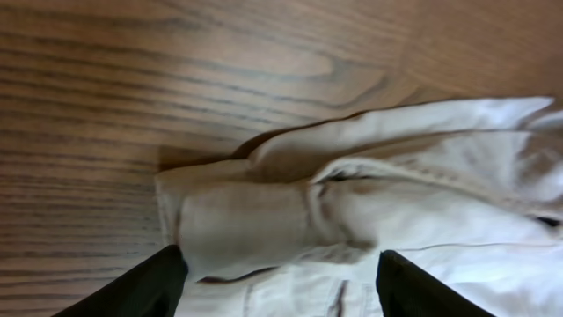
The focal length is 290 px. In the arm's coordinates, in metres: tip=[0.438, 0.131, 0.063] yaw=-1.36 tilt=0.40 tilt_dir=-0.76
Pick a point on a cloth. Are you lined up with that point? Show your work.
Cloth: pixel (427, 180)
Going straight down, the gripper lands at: (244, 201)
Gap right in the picture ~ 0.119 m
Gap up in the picture ~ 0.000 m
Picture right, in the arm's axes = (cos(yaw), sin(yaw)) = (cos(-1.36), sin(-1.36)) = (0.209, -0.978)
Picture up, in the arm's axes = (-sin(yaw), cos(yaw)) = (0.978, 0.209)
Move = gap right * picture right + gap up * picture up = 0.119 * (0.209, -0.978) + 0.000 * (0.978, 0.209) = (0.025, -0.116) m
Goal = tip + move = (0.438, 0.131) + (0.025, -0.116) = (0.463, 0.015) m
Distance to move = sqrt(0.025**2 + (-0.116)**2) = 0.119 m
Lined up (within 0.02 m)? 0.119 >= 0.02, so no
